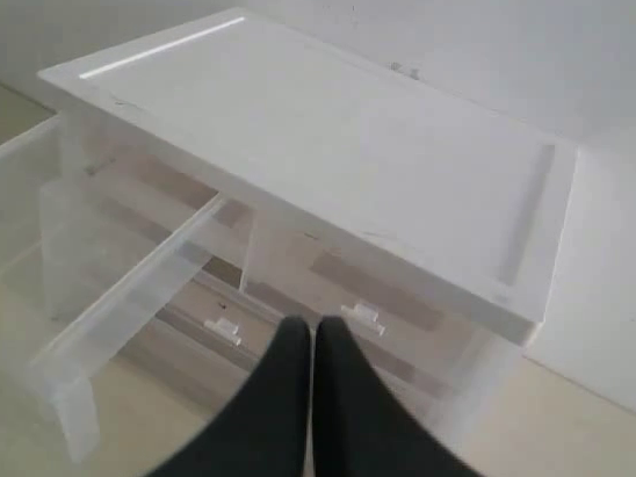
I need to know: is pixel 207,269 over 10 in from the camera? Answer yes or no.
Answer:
Yes
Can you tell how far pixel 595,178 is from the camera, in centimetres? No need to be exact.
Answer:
About 50 cm
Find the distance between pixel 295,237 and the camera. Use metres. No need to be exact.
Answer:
About 0.36 m
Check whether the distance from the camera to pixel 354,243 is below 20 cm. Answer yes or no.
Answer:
No
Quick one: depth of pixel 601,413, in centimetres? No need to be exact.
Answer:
About 59 cm
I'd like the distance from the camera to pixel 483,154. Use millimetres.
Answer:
About 450 mm
